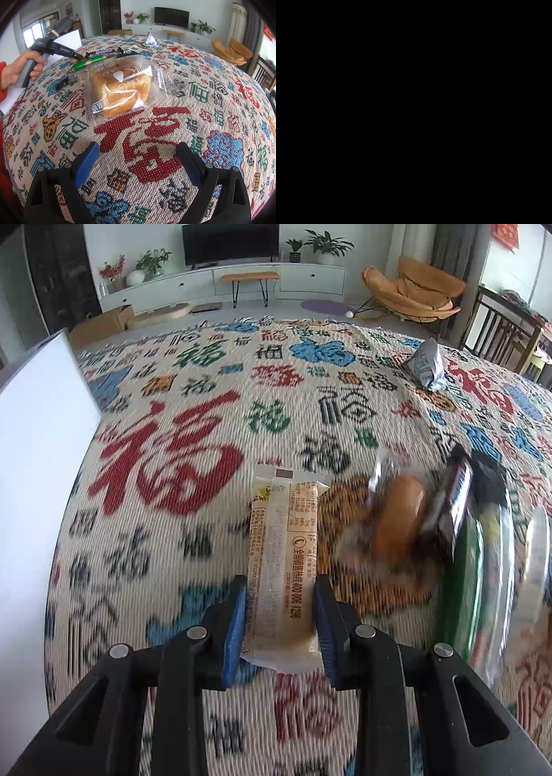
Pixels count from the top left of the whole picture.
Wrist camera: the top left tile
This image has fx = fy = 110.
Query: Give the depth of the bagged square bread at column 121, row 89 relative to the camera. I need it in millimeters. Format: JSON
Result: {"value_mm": 112}
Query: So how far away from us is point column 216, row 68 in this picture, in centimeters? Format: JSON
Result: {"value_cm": 24.4}
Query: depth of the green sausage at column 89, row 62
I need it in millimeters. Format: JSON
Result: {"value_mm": 225}
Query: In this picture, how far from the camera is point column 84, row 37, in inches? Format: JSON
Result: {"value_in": 117.3}
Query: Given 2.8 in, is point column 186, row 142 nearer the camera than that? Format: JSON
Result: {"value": false}
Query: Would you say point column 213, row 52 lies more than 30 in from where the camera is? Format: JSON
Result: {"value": true}
